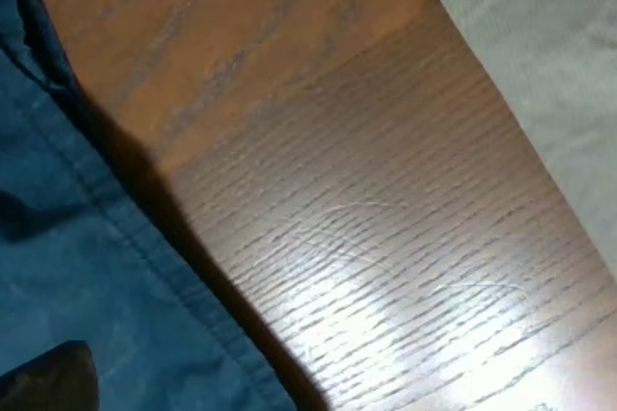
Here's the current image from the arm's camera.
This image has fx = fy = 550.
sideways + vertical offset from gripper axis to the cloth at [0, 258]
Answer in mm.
Left 155 millimetres and down 55 millimetres
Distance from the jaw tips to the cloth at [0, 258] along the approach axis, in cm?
About 13 centimetres
